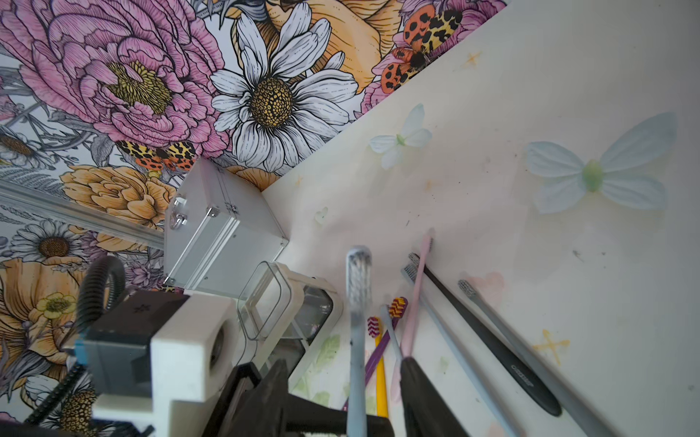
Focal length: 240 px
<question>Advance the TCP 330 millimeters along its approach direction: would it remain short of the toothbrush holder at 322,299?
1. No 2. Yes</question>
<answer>1. No</answer>
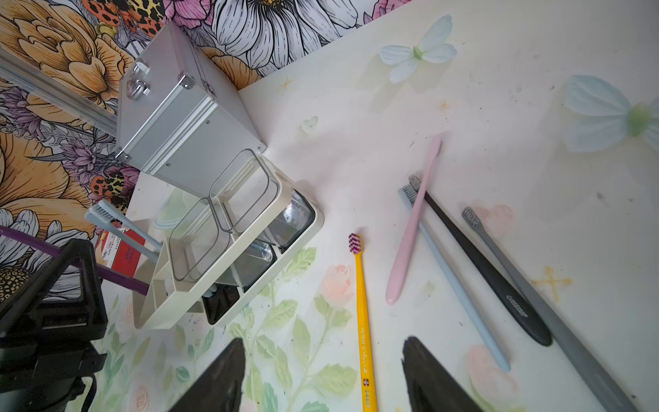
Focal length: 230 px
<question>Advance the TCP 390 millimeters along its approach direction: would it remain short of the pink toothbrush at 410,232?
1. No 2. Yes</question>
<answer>1. No</answer>
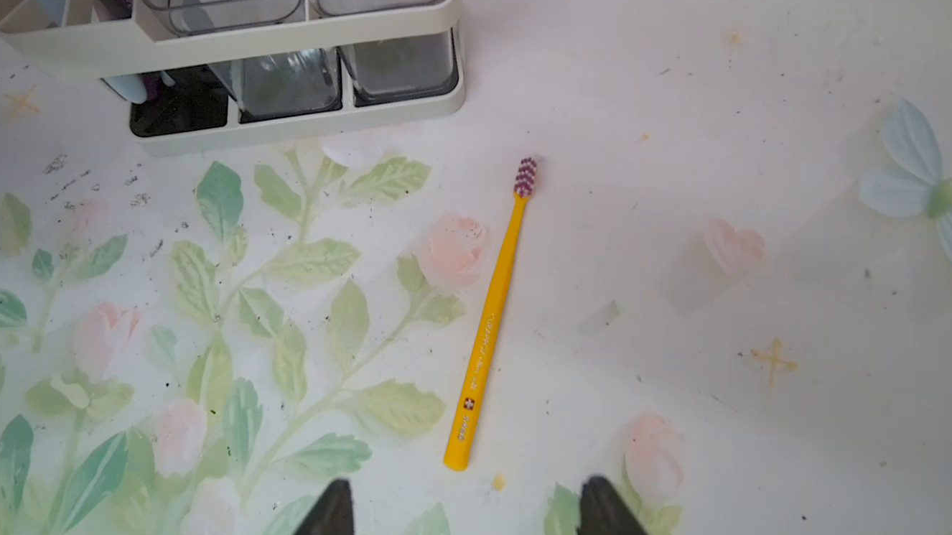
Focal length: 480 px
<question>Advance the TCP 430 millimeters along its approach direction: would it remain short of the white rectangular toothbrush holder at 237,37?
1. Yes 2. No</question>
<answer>2. No</answer>
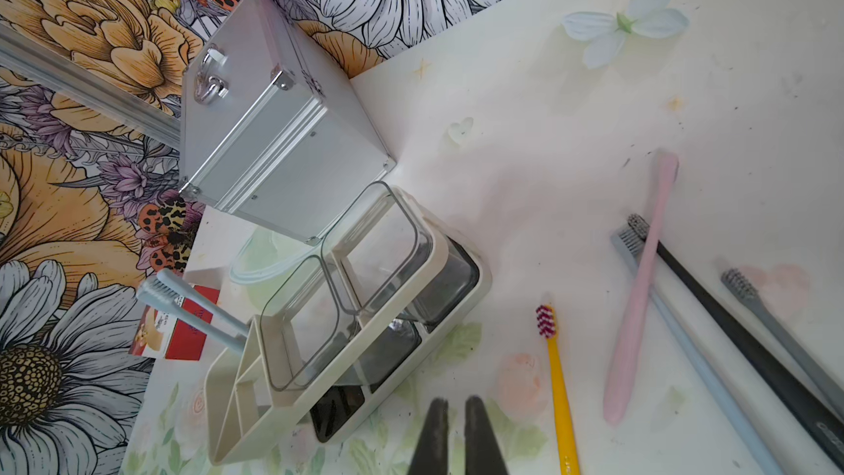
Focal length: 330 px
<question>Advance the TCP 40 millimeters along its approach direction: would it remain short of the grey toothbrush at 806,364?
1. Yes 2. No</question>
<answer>1. Yes</answer>
